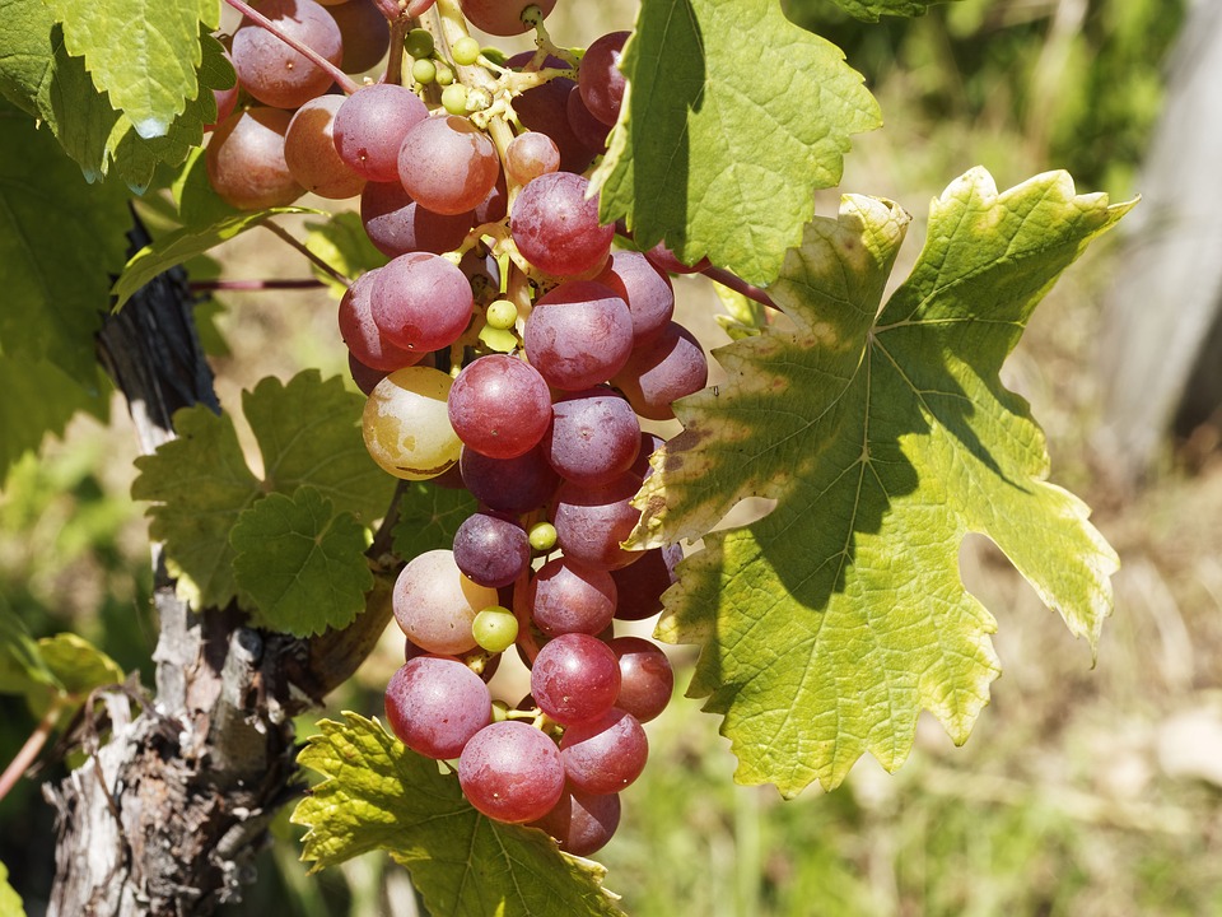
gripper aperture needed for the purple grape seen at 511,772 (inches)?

Roughly 0.7 inches.

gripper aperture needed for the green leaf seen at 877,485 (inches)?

Roughly 3.1 inches.

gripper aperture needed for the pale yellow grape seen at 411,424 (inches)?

Roughly 0.7 inches.

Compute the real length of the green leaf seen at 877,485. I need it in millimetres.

Roughly 111 millimetres.

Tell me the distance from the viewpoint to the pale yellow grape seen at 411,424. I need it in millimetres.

Roughly 289 millimetres.

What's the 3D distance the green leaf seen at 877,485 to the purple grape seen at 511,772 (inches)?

Roughly 3.3 inches.

